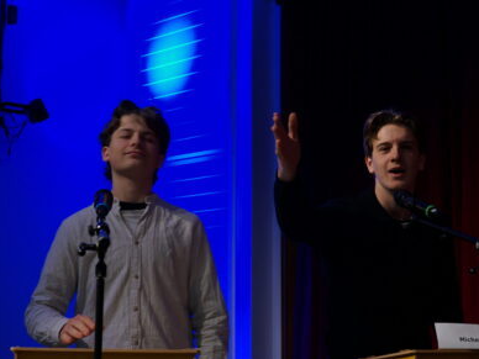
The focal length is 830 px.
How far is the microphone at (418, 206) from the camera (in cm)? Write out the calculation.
Opposite edges: (392, 192), (445, 221)
True span across the line of sight ≈ 16.1 cm
Apparent span = √((445 - 392)² + (221 - 192)²) = 60 px
Distance = focal length · true span / apparent span = 830 · 16.1 / 60 = 222.7 cm
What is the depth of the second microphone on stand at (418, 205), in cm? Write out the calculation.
Opposite edges: (392, 193), (443, 220)
True span across the line of sight ≈ 15.3 cm
Apparent span = √((443 - 392)² + (220 - 193)²) = 58 px
Distance = focal length · true span / apparent span = 830 · 15.3 / 58 = 218.9 cm
